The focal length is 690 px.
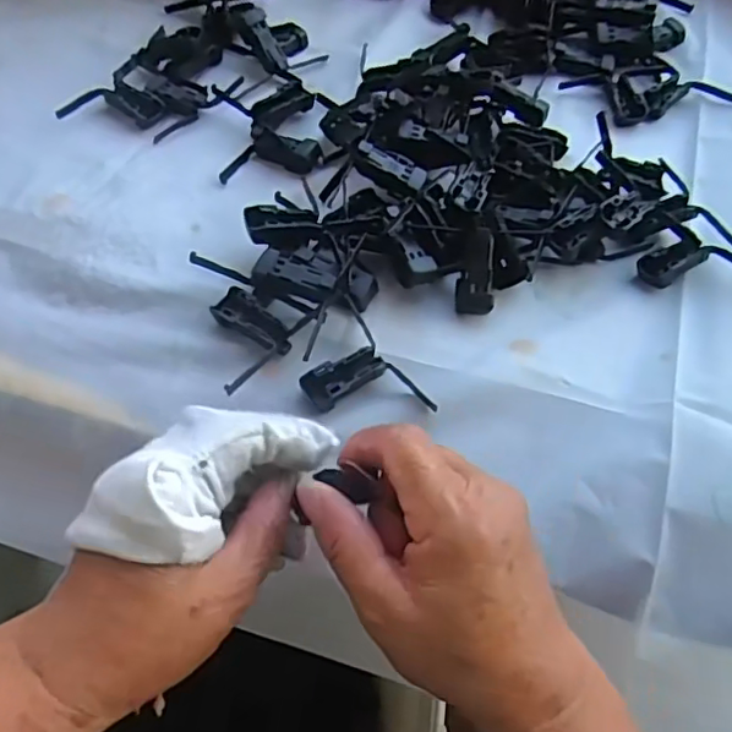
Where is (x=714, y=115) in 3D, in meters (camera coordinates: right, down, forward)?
(0.252, -0.181, 0.500)

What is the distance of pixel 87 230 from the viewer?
41.0cm

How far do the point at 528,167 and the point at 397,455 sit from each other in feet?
0.862

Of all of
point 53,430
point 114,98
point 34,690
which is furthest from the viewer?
point 114,98

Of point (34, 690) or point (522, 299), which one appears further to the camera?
point (522, 299)

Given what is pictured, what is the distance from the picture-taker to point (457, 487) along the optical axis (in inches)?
9.70

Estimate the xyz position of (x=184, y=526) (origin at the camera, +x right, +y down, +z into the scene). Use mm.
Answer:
(-61, 54, 233)

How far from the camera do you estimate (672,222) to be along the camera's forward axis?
0.424 meters

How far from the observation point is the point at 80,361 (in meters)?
0.369

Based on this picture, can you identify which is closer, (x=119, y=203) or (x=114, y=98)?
(x=119, y=203)

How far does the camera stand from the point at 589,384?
379 mm

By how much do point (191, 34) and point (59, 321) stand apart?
0.782 feet

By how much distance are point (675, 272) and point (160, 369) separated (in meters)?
0.301

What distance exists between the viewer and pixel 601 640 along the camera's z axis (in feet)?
1.037

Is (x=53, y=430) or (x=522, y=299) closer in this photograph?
(x=53, y=430)

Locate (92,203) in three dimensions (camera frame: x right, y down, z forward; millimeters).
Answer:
(-167, -99, 421)

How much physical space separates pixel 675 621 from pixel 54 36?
0.564 m

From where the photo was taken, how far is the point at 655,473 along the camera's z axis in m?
0.340

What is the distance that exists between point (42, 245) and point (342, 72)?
0.248m

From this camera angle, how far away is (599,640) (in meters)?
0.316

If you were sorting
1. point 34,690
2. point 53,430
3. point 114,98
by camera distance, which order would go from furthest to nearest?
point 114,98 > point 53,430 > point 34,690

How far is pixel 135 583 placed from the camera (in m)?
0.237

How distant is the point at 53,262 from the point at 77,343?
0.202 feet
